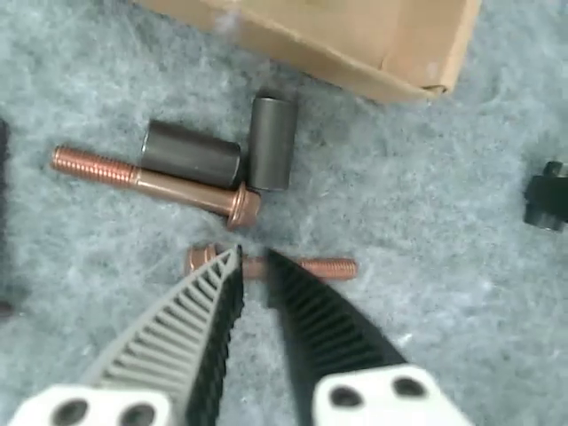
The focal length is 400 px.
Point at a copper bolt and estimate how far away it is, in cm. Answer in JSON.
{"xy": [240, 204], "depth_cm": 15.0}
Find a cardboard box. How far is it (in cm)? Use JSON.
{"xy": [389, 51], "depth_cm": 16.1}
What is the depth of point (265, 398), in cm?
17.1
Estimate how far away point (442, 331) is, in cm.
18.1
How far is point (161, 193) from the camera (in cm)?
14.7
